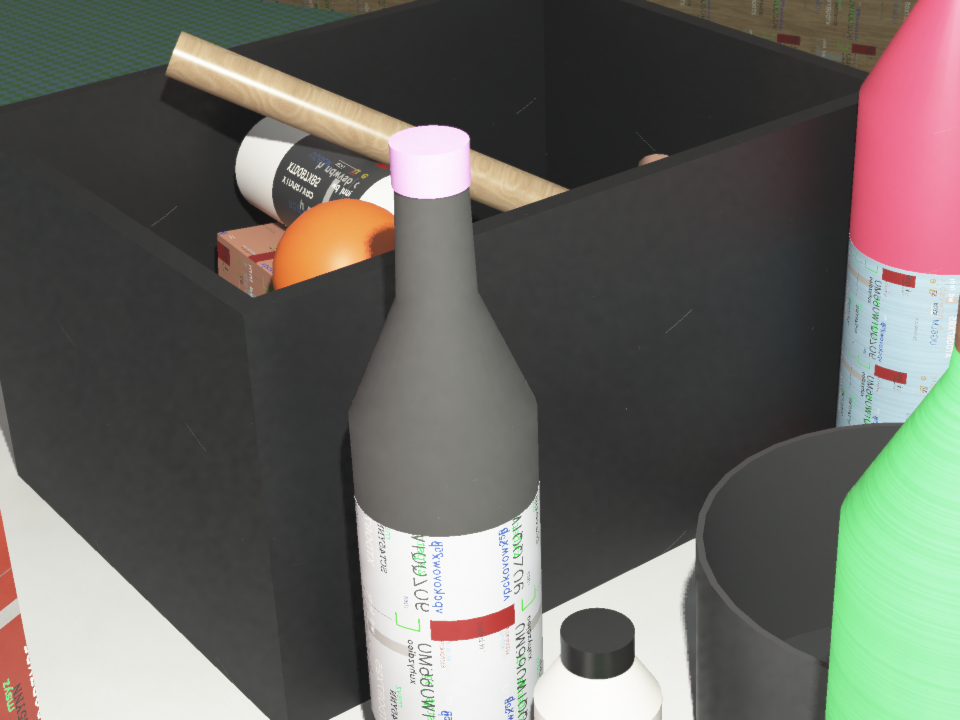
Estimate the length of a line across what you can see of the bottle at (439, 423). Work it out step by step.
Real size ≈ 7.4 cm
Edges: (349, 426), (537, 421)
Size in pixels = √((537 - 349)² + (426 - 421)²) = 188 px
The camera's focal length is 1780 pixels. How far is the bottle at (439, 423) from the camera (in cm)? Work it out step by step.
Distance from the camera = focal length × real size / size in pixels = 1780 × 7.4 / 188 = 70.1 cm
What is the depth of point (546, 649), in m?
0.875
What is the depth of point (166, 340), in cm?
79.1
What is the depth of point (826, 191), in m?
0.916
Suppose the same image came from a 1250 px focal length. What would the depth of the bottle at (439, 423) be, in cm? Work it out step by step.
Distance from the camera = focal length × real size / size in pixels = 1250 × 7.4 / 188 = 49.2 cm
